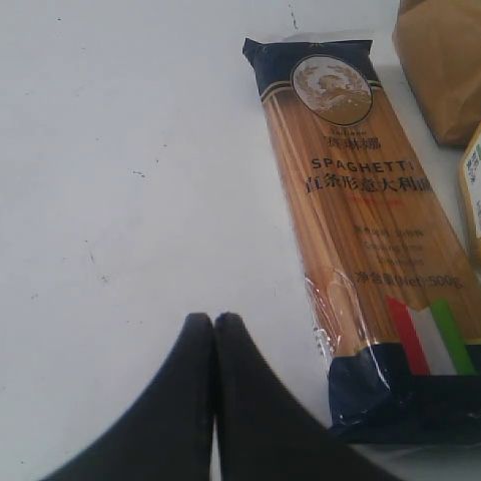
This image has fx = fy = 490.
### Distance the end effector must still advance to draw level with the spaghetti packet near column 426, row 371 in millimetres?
Something like 31 millimeters.

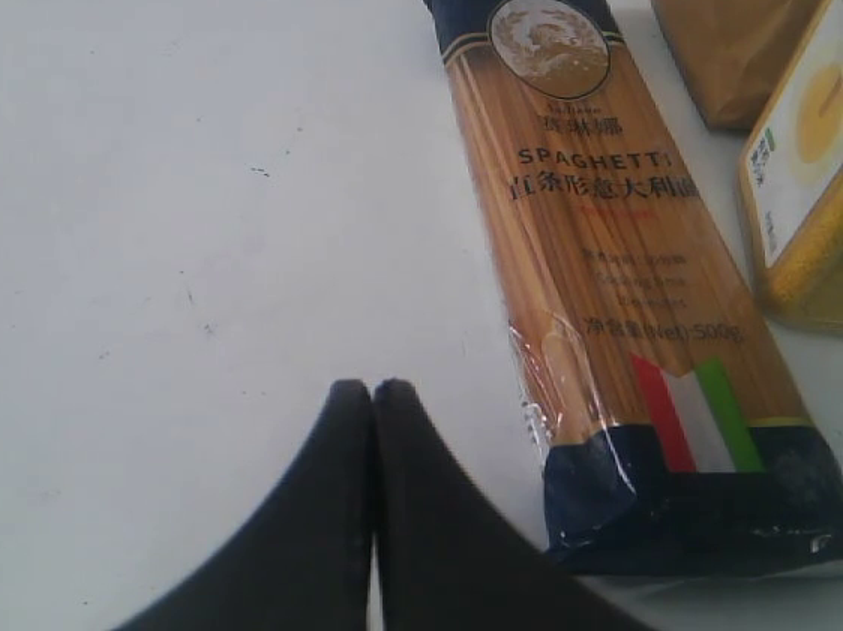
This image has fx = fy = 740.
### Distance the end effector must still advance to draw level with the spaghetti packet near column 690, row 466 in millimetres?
Something like 31 millimeters.

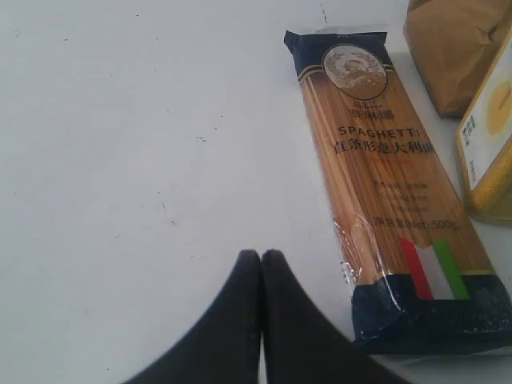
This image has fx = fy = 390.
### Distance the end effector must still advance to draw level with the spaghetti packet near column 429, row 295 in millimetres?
Something like 31 millimeters.

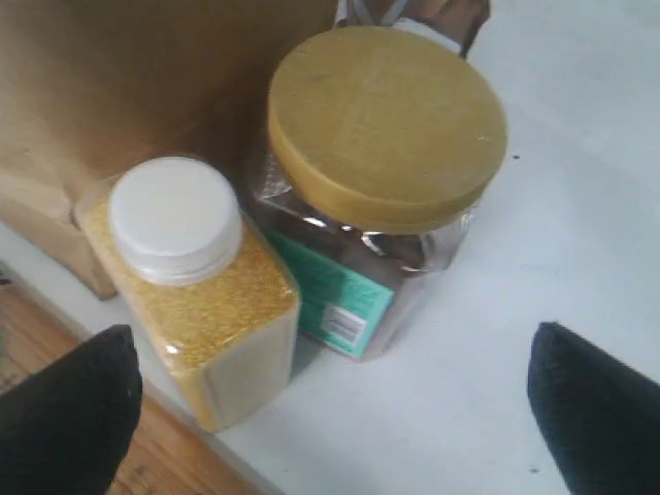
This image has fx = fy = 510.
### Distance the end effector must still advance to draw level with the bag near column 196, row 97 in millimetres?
Something like 122 millimeters.

